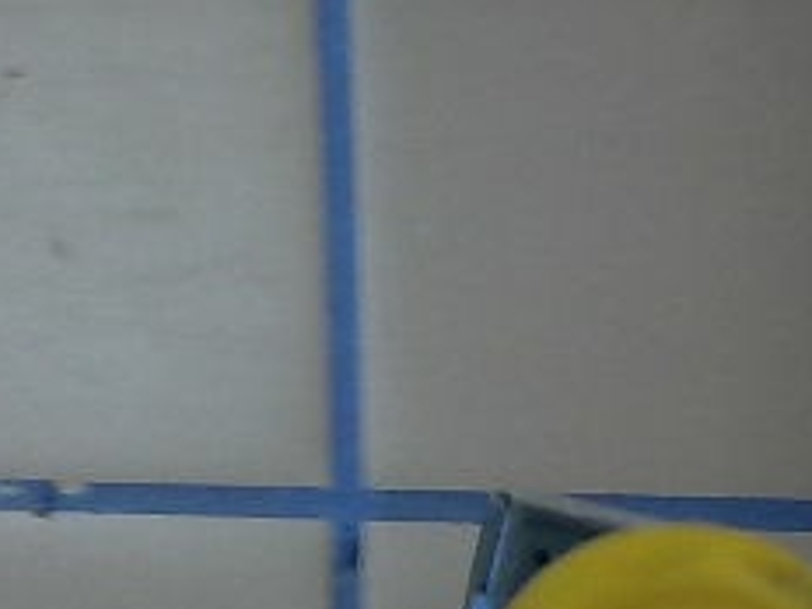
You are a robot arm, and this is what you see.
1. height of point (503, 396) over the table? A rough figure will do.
0 millimeters.
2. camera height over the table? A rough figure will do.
442 millimeters.
